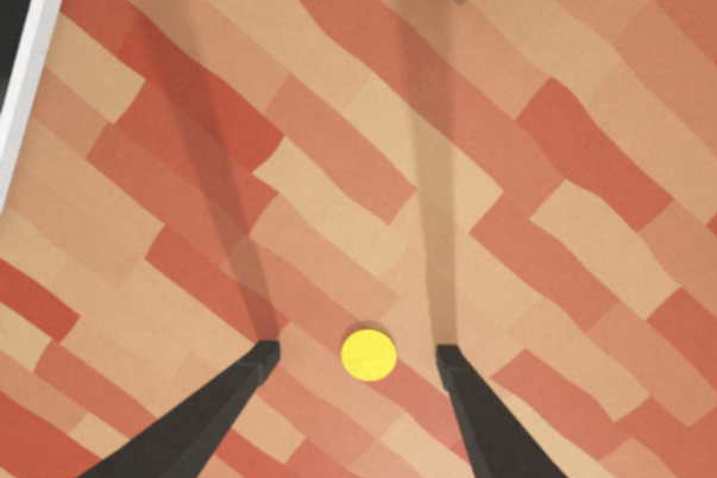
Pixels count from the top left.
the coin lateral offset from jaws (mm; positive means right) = 4
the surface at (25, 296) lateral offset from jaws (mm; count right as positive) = -133
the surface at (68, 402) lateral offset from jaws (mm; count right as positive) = -125
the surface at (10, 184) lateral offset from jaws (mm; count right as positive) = -129
